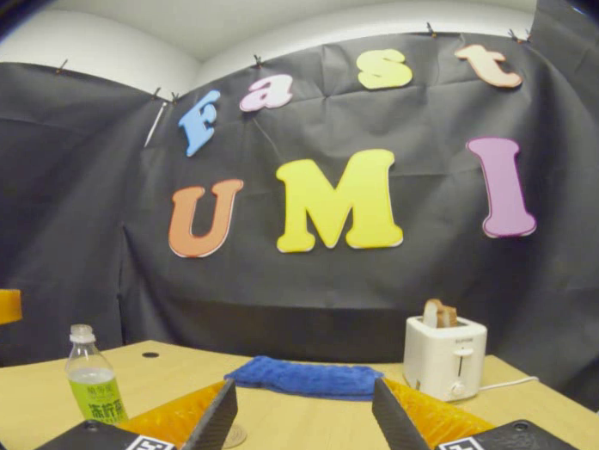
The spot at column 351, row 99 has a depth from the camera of 85.7 centimeters.
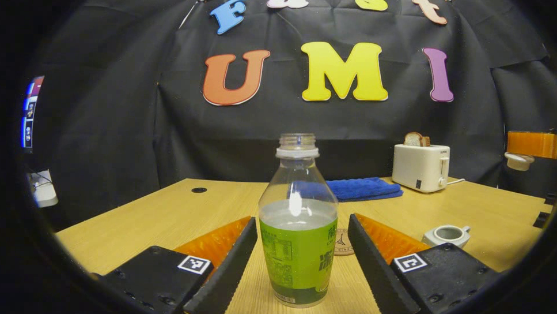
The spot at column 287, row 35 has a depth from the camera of 62.6 centimeters.
